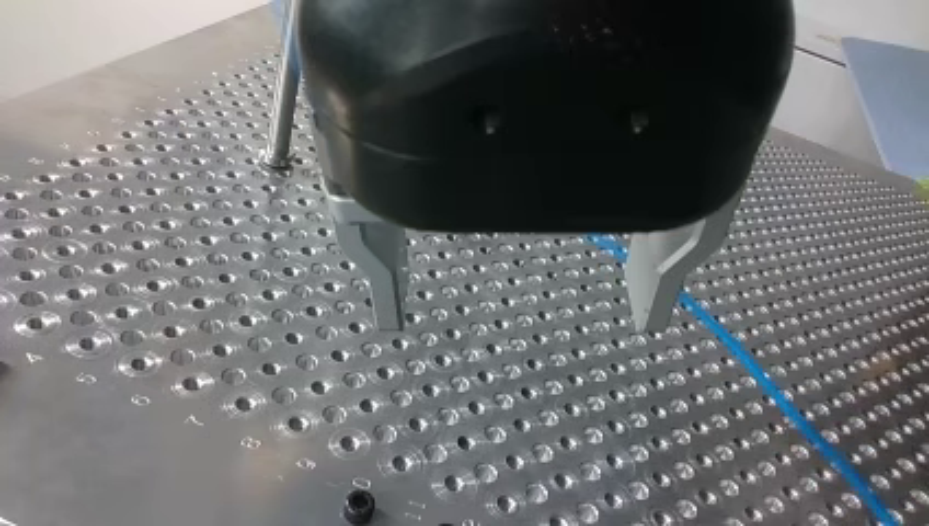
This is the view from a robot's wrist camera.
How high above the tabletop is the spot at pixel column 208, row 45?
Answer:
0.0 cm
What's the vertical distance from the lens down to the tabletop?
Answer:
19.1 cm
